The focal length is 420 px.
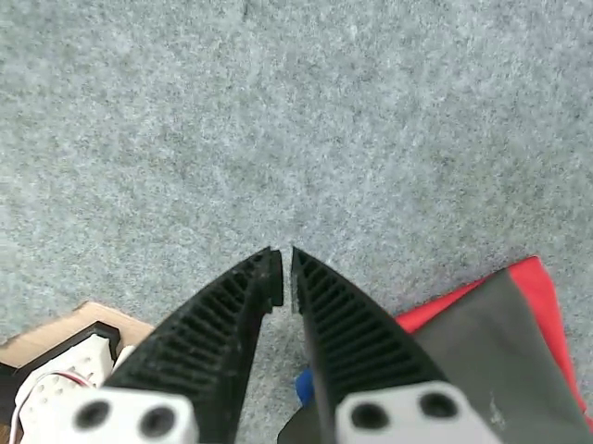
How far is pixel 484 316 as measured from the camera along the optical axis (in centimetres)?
22.9

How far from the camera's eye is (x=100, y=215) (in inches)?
8.94

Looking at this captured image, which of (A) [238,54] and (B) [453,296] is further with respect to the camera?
(B) [453,296]

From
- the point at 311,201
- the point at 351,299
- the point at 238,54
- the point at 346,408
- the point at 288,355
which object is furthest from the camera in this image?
the point at 288,355

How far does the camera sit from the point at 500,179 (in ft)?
0.783

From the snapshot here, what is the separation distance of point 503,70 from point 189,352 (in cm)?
21.3

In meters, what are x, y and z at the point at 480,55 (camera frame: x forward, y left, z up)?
(0.217, -0.097, 0.083)

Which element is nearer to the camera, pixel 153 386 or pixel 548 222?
pixel 153 386

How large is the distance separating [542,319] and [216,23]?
244 millimetres

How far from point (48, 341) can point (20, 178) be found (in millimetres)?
99

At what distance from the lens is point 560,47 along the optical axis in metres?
0.220

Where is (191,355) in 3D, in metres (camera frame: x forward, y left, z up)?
(0.092, 0.022, -0.030)

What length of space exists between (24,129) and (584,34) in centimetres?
29.2

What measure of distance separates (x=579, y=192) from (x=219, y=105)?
21.1 cm

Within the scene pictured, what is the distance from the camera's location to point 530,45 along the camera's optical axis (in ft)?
0.717

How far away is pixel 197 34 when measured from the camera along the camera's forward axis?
0.205m

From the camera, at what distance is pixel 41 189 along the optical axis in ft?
0.722

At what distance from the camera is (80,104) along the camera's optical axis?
210mm

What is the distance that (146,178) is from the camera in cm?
22.3

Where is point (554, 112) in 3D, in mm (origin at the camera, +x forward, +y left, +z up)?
(229, -143, 57)

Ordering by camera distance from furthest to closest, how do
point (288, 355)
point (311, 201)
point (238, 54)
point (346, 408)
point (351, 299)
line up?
point (288, 355), point (311, 201), point (238, 54), point (351, 299), point (346, 408)

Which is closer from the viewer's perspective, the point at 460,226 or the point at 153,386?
the point at 153,386

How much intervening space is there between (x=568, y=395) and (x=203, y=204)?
23.6 cm
